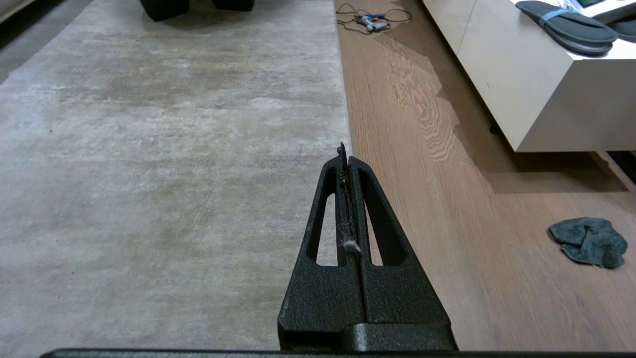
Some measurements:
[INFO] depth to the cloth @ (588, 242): 0.819 m.
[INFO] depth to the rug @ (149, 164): 1.033 m.
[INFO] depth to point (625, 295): 0.771 m.
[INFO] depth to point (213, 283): 0.782 m.
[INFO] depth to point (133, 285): 0.781 m.
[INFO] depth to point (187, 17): 1.743 m.
